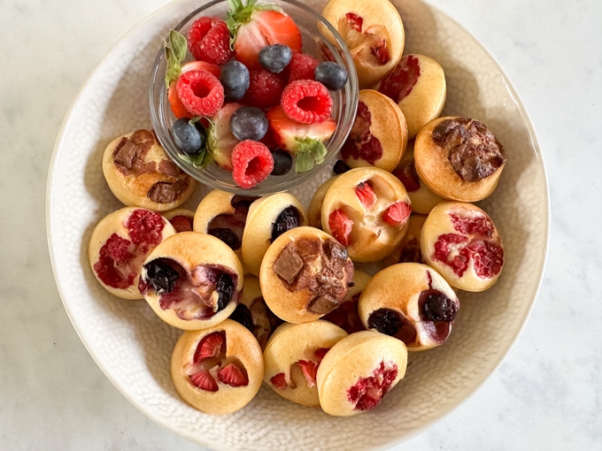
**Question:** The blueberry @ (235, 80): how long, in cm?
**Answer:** 1.9 cm

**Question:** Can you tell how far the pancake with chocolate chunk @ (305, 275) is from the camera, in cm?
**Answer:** 39.5 cm

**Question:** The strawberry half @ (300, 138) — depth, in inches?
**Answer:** 16.2 in

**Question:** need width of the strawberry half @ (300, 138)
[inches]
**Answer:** 1.0 in

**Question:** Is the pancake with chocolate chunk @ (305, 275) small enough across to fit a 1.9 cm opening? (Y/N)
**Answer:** N

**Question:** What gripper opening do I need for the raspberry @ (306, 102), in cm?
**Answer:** 2.3 cm

